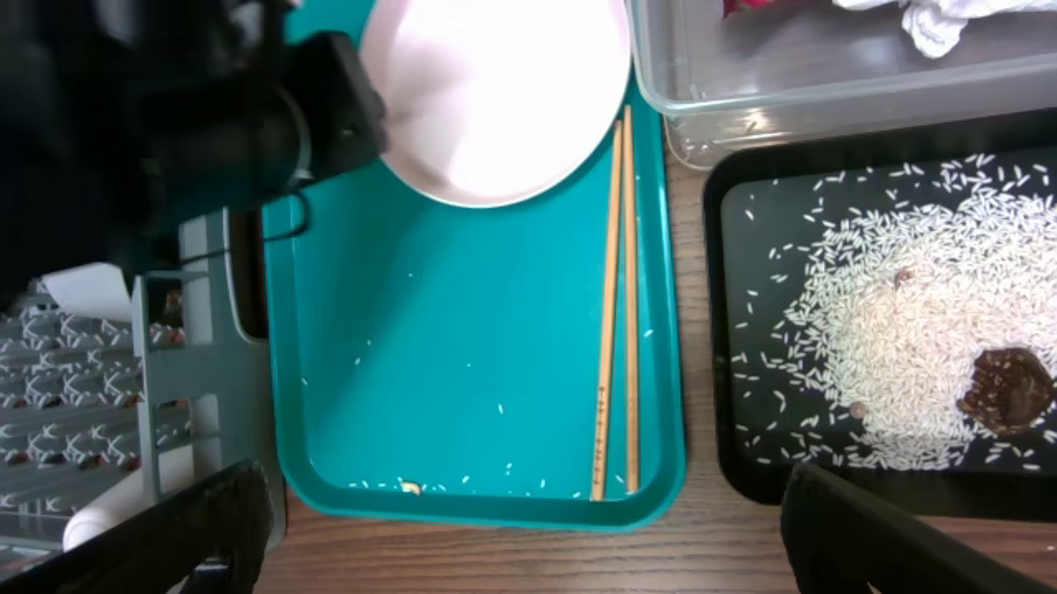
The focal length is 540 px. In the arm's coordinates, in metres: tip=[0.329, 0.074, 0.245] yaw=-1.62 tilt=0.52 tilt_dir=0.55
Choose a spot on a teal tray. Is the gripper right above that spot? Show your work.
Teal tray: at (435, 297)
Spot straight below the gripper: (649, 349)
Gap right in the picture ≈ -0.149 m
Gap up in the picture ≈ 0.031 m
Picture right, in the arm's axes = (cos(yaw), sin(yaw)) = (cos(-1.62), sin(-1.62)) = (-0.049, -0.999)
Picture up, in the arm's axes = (-sin(yaw), cos(yaw)) = (0.999, -0.049)
Move = gap right × picture right + gap up × picture up = -0.149 × (-0.049, -0.999) + 0.031 × (0.999, -0.049) = (0.038, 0.147) m
New position = tip + move = (0.329, 0.074) + (0.038, 0.147) = (0.367, 0.221) m
Distance to move = √(0.038² + 0.147²) = 0.152 m
Lined up (within 0.02 m)? 0.152 ≥ 0.02, so no
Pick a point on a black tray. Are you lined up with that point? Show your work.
Black tray: at (975, 492)
Spot straight below the gripper: (649, 349)
Gap right in the picture ≈ 0.163 m
Gap up in the picture ≈ -0.067 m
Picture right, in the arm's axes = (cos(yaw), sin(yaw)) = (cos(-1.62), sin(-1.62)) = (-0.049, -0.999)
Picture up, in the arm's axes = (-sin(yaw), cos(yaw)) = (0.999, -0.049)
Move = gap right × picture right + gap up × picture up = 0.163 × (-0.049, -0.999) + (-0.067) × (0.999, -0.049) = (-0.075, -0.160) m
New position = tip + move = (0.329, 0.074) + (-0.075, -0.160) = (0.254, -0.086) m
Distance to move = √((-0.075)² + (-0.160)²) = 0.177 m
Lined up (within 0.02 m)? 0.177 ≥ 0.02, so no
